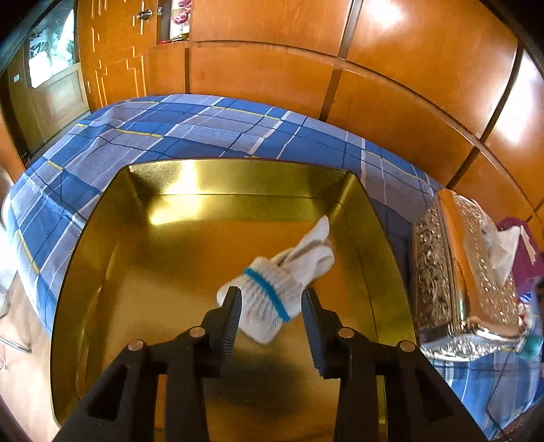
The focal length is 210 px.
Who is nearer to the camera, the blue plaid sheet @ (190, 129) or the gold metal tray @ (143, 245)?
gold metal tray

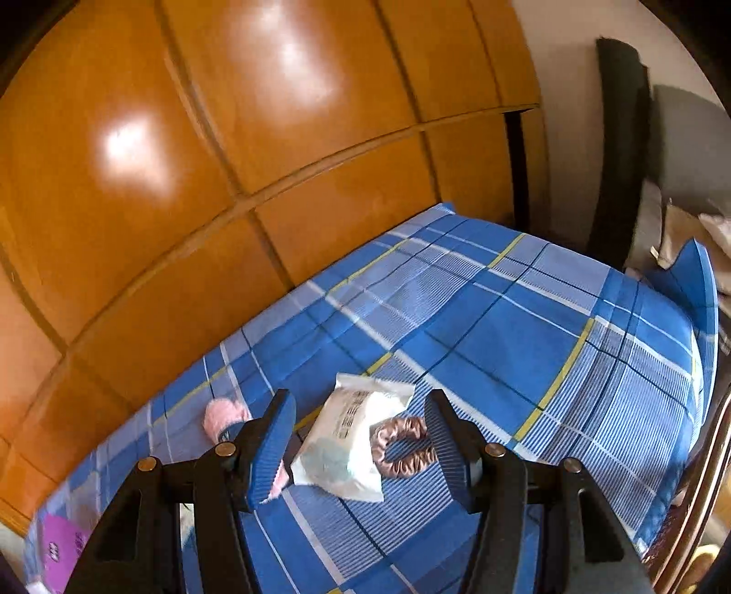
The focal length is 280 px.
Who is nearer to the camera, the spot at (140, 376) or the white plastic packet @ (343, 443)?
white plastic packet @ (343, 443)

